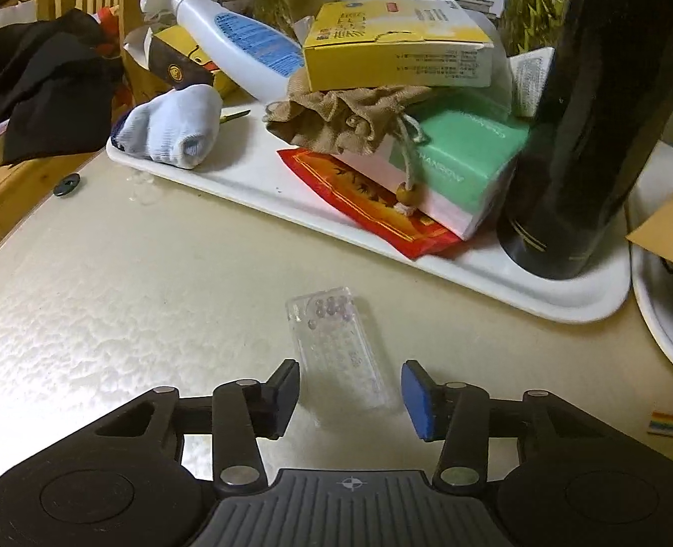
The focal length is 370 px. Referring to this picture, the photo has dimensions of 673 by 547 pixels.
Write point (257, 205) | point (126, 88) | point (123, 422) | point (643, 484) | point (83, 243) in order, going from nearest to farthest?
point (643, 484), point (123, 422), point (257, 205), point (83, 243), point (126, 88)

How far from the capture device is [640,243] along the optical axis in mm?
136

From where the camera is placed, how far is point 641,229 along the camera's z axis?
0.141 meters

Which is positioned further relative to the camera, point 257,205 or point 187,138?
point 187,138

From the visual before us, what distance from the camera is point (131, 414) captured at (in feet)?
0.241

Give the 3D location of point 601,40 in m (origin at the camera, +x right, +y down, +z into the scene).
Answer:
(0.105, -0.095, 0.101)

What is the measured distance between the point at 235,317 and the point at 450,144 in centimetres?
14.0

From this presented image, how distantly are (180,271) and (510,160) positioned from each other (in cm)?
19.4

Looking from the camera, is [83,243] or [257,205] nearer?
[257,205]

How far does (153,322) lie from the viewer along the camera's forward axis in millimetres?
188

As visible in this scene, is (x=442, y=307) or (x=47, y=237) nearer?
(x=442, y=307)

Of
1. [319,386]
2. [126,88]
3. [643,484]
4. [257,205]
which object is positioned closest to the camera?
[643,484]

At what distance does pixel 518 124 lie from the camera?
0.612 ft

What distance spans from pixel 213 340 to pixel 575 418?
0.529 ft

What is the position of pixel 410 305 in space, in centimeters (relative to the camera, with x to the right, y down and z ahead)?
(3.8, 1.6, 19.0)

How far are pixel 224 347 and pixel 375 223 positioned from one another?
0.103 meters

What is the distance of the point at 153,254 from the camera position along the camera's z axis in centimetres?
21.9

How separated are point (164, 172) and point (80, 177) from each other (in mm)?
130

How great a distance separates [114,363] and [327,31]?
0.214 m

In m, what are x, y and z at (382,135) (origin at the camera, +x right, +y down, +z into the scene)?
(0.022, -0.066, 0.170)

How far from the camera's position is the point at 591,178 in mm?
144

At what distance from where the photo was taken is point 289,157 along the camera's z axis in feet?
0.830

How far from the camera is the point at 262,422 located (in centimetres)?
9.2
